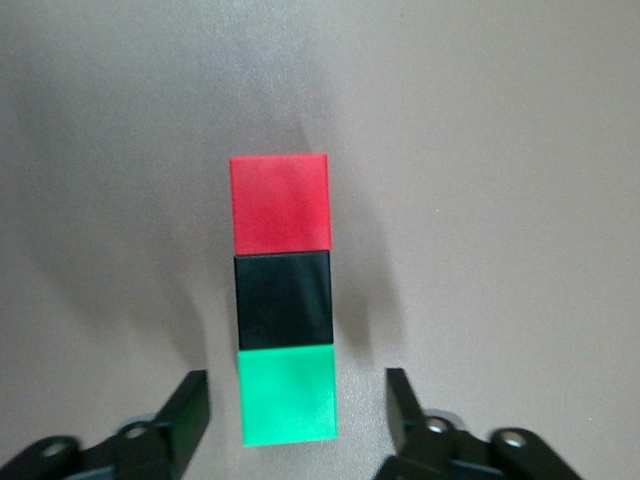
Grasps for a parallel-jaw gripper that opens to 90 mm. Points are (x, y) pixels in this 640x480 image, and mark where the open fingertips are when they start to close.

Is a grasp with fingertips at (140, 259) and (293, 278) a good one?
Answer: No

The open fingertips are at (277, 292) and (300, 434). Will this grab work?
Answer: No

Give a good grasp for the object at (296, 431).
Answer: [[218, 292], [349, 285]]

